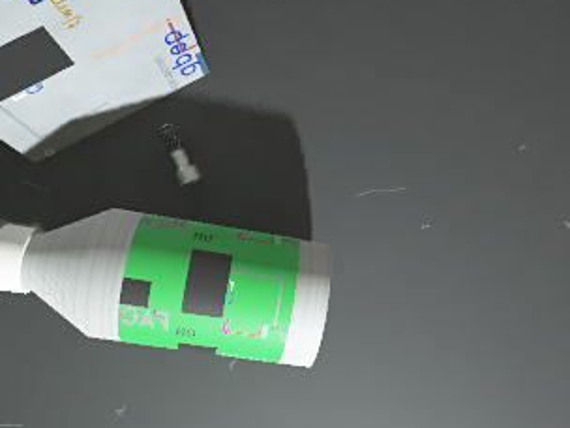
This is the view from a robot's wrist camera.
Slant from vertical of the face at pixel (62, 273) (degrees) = 59
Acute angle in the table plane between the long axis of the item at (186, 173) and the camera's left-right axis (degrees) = 65
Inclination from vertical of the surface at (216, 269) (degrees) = 65
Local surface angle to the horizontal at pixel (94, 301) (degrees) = 17
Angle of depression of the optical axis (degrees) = 86
